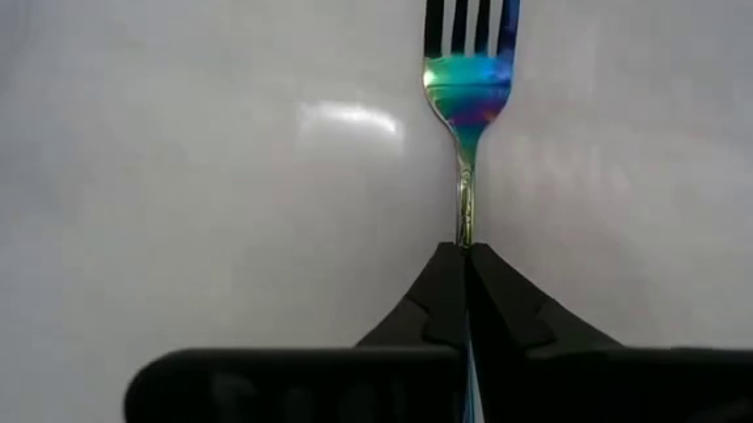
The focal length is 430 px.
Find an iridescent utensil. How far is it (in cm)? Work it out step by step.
Position in the image: (466, 79)
Opposite edges: (425, 94), (506, 100)
Size in the image = √((506 - 425)² + (100 - 94)²) = 81 px
True size ≈ 2.1 cm
Distance from the camera = focal length · true size / size in the image = 430 · 2.1 / 81 = 11.1 cm
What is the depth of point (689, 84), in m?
0.112
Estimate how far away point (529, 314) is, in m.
0.068
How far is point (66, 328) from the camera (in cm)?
10.7
